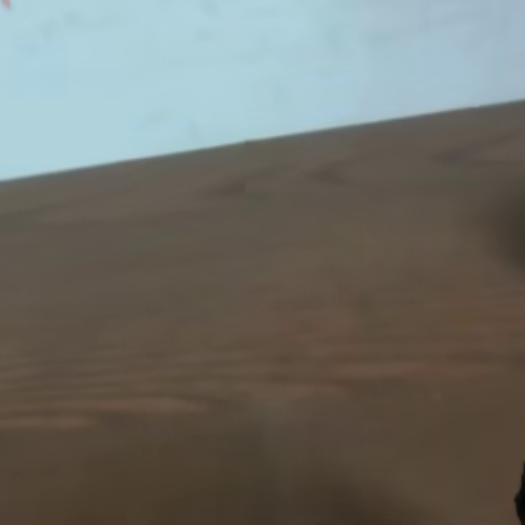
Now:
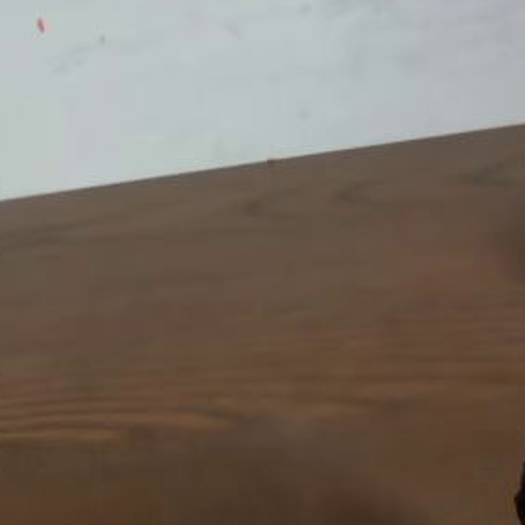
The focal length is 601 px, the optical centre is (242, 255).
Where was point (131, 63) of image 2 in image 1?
[103, 43]
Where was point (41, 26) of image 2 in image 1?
[5, 1]
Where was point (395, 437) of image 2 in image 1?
[373, 417]
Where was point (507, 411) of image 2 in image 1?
[484, 389]
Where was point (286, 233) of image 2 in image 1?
[263, 214]
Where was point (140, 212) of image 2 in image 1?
[115, 196]
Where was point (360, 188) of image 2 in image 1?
[336, 169]
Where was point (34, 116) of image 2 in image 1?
[3, 99]
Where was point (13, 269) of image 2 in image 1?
out of view
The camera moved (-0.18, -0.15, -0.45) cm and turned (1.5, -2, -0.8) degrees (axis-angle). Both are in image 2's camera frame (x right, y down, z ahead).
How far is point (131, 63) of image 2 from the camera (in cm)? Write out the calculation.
In image 1: (103, 43)
Lens distortion: small
With the camera's turn undone = (103, 43) rotated by (-1.5, 2, 0.8) degrees = (129, 60)
Parallax in y = 60 - 63 = -3 px, too small to triangulate
Estimated depth ≈ 56.9 cm
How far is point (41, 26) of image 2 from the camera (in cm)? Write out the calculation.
In image 1: (5, 1)
Lens distortion: small
With the camera's turn undone = (5, 1) rotated by (-1.5, 2, 0.8) degrees = (35, 19)
Parallax in y = 19 - 26 = -7 px, too small to triangulate
Estimated depth ≈ 55.1 cm
